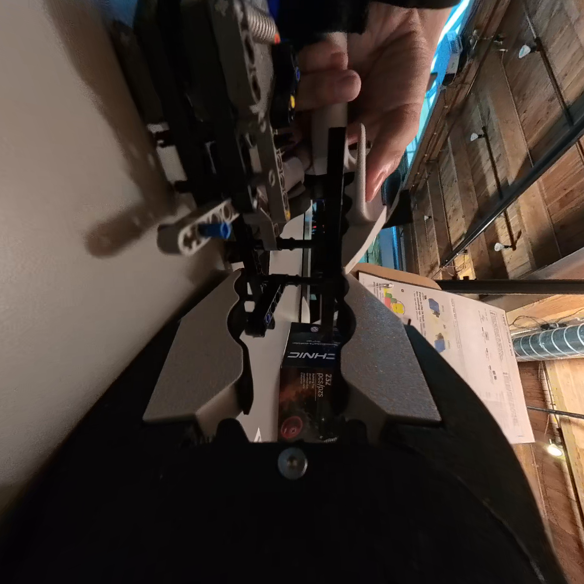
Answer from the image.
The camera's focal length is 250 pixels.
Tell me: the spot at pixel <232, 109> or the spot at pixel <512, 262>, which is nearer the camera?
Answer:
the spot at pixel <232, 109>
What's farther from the viewpoint: the spot at pixel <519, 561> or the spot at pixel <233, 367>?
Answer:
the spot at pixel <233, 367>
What's the 3D distance the spot at pixel <519, 561> to the spot at pixel <512, 262>?
Answer:
about 4960 millimeters
